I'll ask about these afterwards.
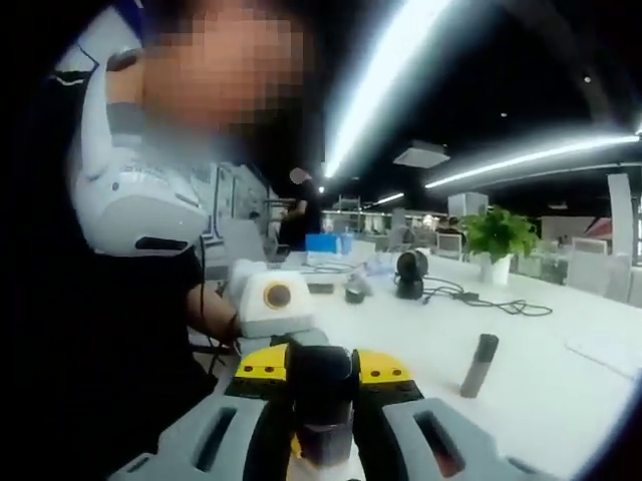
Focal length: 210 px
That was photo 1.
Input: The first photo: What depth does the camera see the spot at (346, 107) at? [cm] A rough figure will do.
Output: roughly 242 cm
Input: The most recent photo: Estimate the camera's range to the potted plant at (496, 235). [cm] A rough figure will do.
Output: roughly 61 cm
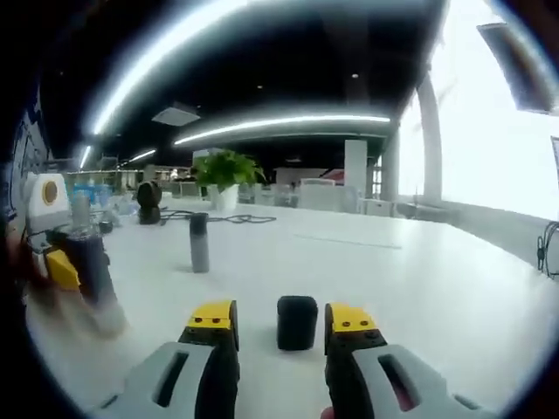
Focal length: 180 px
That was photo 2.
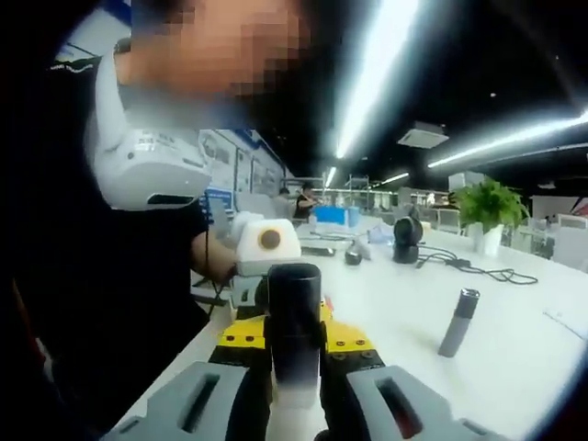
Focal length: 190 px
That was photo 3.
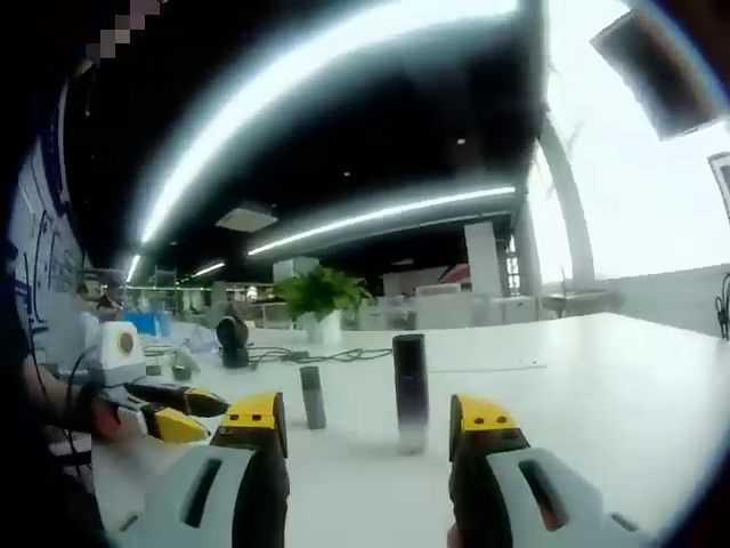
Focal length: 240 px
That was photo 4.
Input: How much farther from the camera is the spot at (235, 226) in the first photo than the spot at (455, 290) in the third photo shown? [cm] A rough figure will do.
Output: 94 cm
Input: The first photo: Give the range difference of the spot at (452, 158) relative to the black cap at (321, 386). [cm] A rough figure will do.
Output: roughly 328 cm
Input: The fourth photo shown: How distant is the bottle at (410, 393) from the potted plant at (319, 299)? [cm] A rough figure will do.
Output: roughly 73 cm
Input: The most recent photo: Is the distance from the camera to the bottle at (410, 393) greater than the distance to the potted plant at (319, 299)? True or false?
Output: false
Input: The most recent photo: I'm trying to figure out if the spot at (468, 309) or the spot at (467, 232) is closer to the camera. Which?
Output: the spot at (468, 309)
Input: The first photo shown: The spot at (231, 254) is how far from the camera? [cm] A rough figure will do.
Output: roughly 110 cm
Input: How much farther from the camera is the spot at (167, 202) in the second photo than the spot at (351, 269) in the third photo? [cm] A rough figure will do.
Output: 62 cm
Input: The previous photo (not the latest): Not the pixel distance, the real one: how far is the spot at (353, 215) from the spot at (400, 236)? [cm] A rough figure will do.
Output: roughly 94 cm
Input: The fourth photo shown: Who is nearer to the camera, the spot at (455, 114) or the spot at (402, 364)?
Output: the spot at (402, 364)
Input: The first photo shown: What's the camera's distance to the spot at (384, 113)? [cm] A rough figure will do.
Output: roughly 249 cm
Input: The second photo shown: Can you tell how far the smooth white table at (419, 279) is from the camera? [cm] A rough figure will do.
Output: roughly 22 cm
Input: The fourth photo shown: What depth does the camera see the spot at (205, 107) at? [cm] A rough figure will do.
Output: roughly 139 cm
